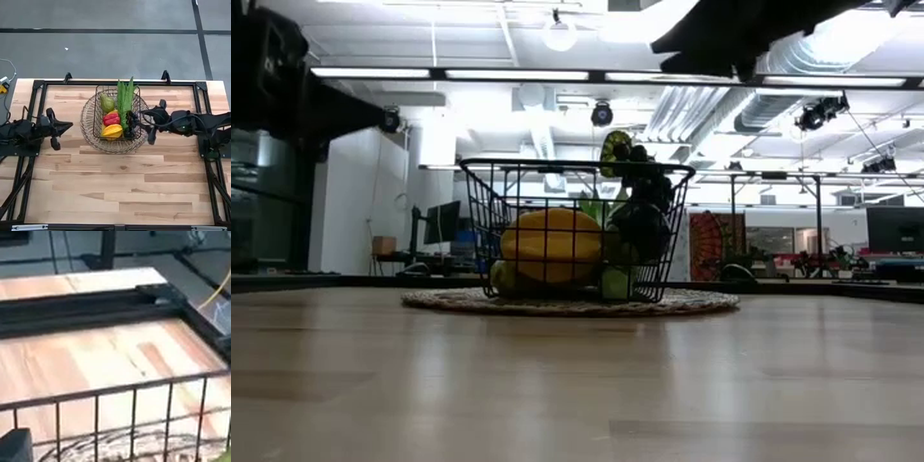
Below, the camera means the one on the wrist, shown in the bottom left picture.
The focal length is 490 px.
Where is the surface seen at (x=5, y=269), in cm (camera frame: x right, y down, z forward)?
(-62.3, -43.3, 274.6)

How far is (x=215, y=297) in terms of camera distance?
2703mm

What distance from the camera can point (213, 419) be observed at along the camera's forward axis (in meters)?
0.53

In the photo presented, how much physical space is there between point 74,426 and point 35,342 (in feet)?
0.55

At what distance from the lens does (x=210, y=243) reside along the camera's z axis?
129.64 inches

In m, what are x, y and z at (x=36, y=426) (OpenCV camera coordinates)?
(-0.080, 0.081, 0.488)

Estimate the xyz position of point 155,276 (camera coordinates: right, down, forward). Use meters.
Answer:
(0.064, -0.114, 0.809)

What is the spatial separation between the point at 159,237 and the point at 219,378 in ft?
9.51

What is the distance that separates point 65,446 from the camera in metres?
0.47

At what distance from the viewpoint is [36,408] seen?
0.51 metres

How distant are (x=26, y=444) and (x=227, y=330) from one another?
22.97 inches

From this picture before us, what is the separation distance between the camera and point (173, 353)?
0.63 metres

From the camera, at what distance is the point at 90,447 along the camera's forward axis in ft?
1.53

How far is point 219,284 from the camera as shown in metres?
2.86

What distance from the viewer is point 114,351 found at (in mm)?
623
